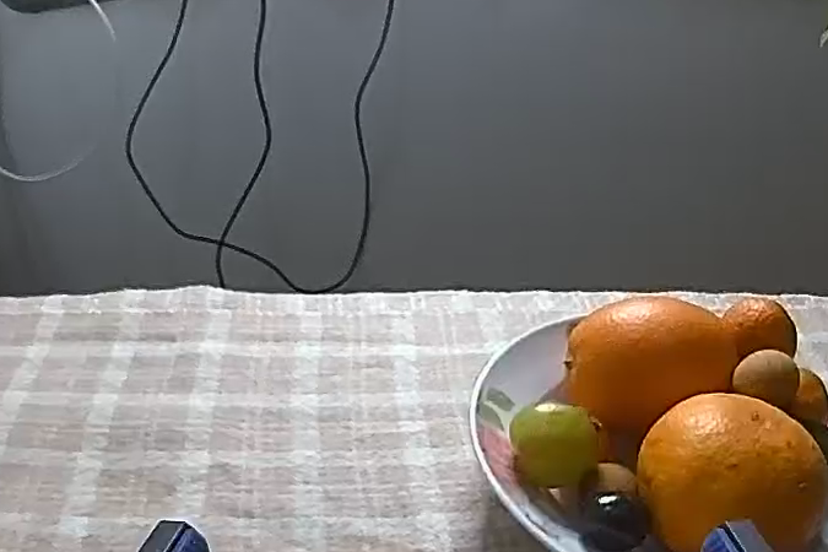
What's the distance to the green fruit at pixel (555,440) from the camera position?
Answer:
It's roughly 10.9 inches from the lens.
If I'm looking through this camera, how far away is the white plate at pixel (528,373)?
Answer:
Depth: 13.3 inches.
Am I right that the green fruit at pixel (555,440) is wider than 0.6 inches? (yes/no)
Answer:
Yes
